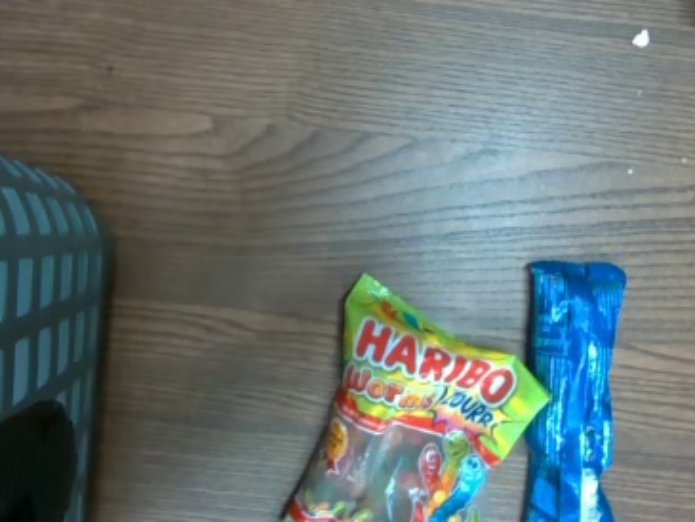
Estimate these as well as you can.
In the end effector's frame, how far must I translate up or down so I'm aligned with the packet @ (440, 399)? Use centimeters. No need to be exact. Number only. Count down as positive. 19
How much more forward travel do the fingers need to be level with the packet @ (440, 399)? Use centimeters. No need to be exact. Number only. 22
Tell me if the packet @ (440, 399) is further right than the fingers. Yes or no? yes
